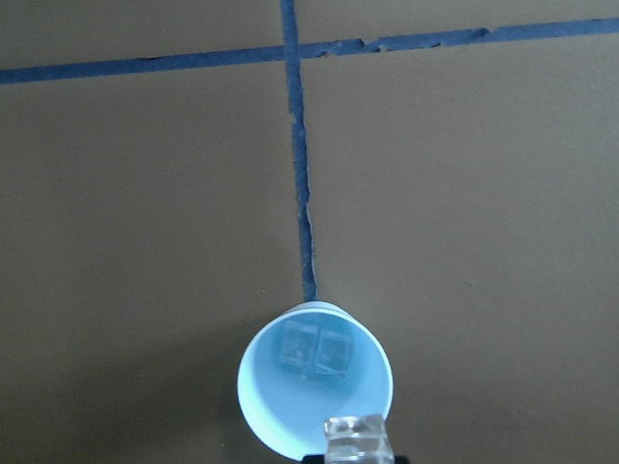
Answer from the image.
Q: What depth would a depth sensor at the camera report for the spot at pixel column 599, row 302? Report lengths in metres. Answer in a sentence.
A: The camera depth at the spot at pixel column 599, row 302 is 0.308 metres.
Q: The spot at pixel column 179, row 188 is how far from the camera? Report lengths in metres. Answer in a sentence.
A: From the viewpoint of this photo, the spot at pixel column 179, row 188 is 0.317 metres away.
Q: From the camera, how far is the spot at pixel column 36, row 297? Report lengths in metres. Answer in a sentence.
A: The z-distance from the camera to the spot at pixel column 36, row 297 is 0.322 metres.
Q: What's the distance to the spot at pixel column 232, row 88 from the camera position? Report lengths in metres. Answer in a sentence.
A: From the lens, the spot at pixel column 232, row 88 is about 0.314 metres away.
